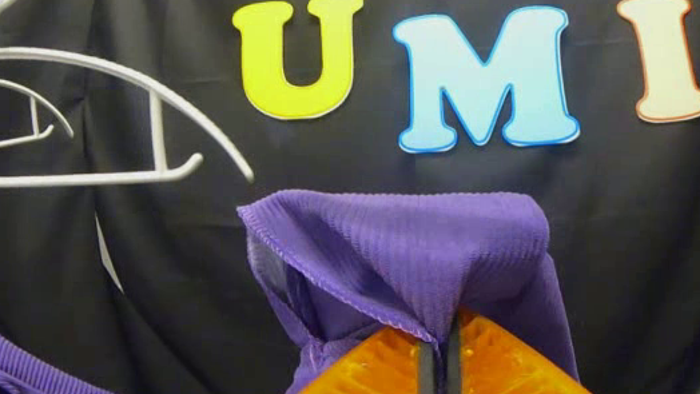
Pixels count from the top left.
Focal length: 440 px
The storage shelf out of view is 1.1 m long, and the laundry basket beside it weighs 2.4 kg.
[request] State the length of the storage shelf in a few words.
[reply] 1.1 m long
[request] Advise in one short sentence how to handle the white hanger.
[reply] Grip it gently by its frame and avoid bending the thin arms.
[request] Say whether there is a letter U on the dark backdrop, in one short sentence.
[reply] Yes, there is a letter U on the dark backdrop.
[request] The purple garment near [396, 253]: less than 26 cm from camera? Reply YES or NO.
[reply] YES
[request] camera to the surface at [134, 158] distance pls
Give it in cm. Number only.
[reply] 100.4
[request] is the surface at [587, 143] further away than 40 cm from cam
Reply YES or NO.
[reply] YES
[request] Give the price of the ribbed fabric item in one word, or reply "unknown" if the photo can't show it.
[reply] Unknown
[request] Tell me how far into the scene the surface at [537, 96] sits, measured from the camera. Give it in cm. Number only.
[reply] 73.2
